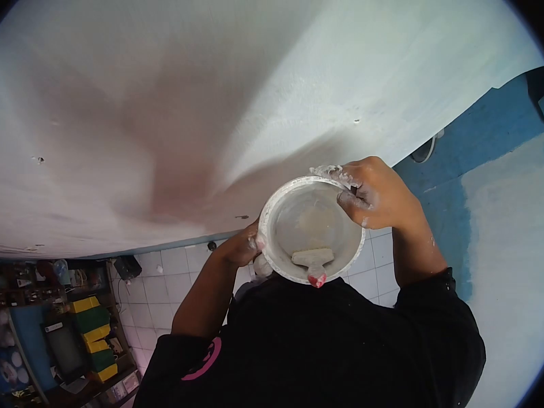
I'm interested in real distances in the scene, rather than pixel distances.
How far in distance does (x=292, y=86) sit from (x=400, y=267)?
1.038 feet

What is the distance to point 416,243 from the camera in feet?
0.743

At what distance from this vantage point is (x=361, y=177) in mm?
215

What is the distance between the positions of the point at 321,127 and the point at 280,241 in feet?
0.773

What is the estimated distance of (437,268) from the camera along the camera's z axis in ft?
0.814

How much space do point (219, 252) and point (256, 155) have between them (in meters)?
0.160

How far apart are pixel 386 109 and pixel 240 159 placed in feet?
0.739

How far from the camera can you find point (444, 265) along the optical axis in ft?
0.825

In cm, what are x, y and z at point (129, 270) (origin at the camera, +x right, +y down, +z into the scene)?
(-142.4, 66.5, 167.1)

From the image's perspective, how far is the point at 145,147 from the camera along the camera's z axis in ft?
0.642

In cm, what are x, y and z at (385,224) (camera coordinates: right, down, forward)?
(13.6, 2.3, 22.3)

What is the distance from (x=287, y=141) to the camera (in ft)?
0.935

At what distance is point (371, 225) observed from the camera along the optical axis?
0.227m

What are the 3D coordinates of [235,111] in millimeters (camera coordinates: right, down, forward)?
(-35, -92, 191)

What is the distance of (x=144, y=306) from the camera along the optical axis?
1768 millimetres

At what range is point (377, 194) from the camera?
0.688 ft

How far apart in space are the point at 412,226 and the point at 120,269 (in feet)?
7.661
